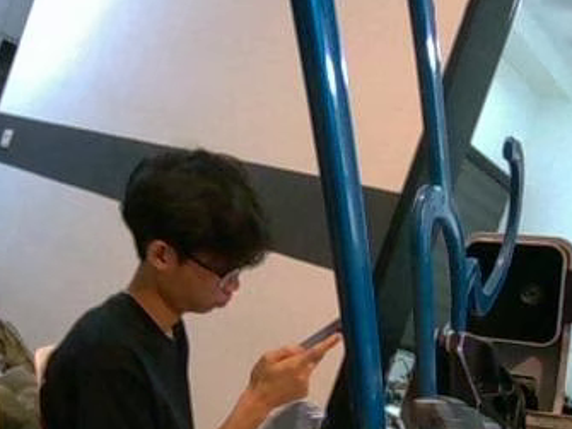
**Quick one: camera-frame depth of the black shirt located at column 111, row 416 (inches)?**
39.5 inches

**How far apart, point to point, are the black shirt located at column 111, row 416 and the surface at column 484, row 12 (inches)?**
36.2 inches

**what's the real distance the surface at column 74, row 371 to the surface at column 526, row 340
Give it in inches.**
34.6 inches

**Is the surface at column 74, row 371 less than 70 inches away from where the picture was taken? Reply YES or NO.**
YES

